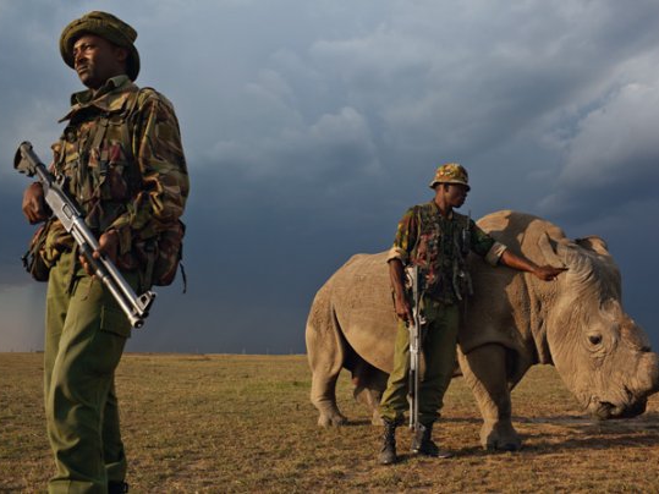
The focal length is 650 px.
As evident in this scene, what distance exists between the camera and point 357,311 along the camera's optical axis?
27.5ft

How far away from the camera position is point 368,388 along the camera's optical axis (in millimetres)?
9364

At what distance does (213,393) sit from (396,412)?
7506 mm

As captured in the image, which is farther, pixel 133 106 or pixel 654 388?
pixel 654 388

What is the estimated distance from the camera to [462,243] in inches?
260

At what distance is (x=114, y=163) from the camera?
3.42 meters

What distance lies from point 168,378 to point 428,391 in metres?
12.5

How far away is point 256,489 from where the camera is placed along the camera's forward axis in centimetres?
502

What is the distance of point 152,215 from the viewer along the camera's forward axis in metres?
3.37

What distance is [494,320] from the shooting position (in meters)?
6.71

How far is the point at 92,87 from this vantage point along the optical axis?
12.4 feet

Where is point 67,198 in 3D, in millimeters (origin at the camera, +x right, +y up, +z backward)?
(-1370, 253, -3416)

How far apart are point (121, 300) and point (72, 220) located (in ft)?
1.83

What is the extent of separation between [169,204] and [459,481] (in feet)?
11.2

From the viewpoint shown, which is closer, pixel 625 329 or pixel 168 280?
pixel 168 280

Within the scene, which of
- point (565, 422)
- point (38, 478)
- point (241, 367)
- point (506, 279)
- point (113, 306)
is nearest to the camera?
point (113, 306)

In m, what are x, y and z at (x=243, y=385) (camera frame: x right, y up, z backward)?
(-1.94, -3.14, -14.75)

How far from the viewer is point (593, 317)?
639 centimetres

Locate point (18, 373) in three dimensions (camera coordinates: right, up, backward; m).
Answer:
(-9.20, -3.75, -19.33)

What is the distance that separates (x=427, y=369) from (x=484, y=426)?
3.16 feet

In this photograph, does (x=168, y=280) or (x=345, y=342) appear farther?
(x=345, y=342)

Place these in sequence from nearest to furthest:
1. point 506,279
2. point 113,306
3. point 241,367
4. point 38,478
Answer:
point 113,306
point 38,478
point 506,279
point 241,367

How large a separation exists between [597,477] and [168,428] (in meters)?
5.09
